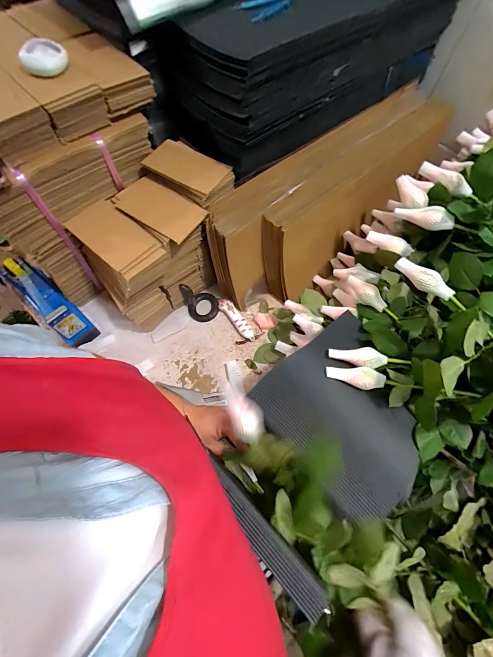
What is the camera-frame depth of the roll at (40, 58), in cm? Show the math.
Edges: (18, 58), (69, 58)
Actual span parallel to the image plane ~ 6.4 cm
Apparent span = 69 - 18 = 51 px
Focal length ~ 300 px
Depth = focal length * actual span / apparent span = 300 * 6.4 / 51 = 37.6 cm
